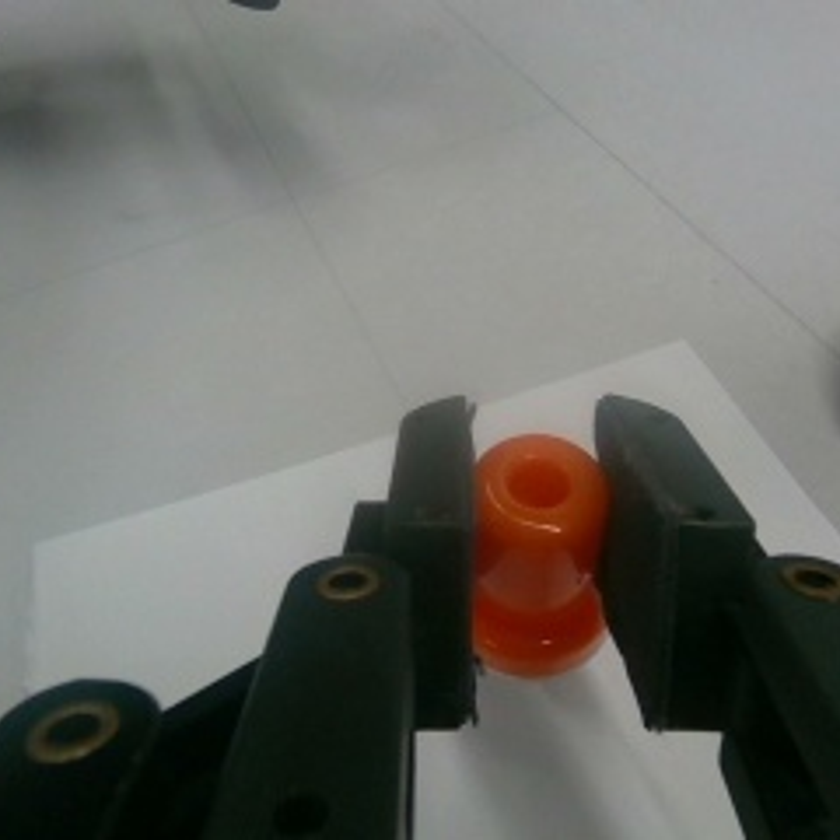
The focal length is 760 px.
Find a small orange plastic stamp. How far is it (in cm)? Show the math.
Location: (537, 481)
Endpoints: (537, 674), (543, 436)
Span in the image = √((543 − 537)² + (674 − 436)²) = 238 px
Physical span ≈ 3.0 cm
Distance from the camera = focal length × physical span ÷ span in the image = 760 × 3.0 ÷ 238 = 9.6 cm
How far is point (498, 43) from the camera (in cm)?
28.3
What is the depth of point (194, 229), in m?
0.227
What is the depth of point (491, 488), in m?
0.092
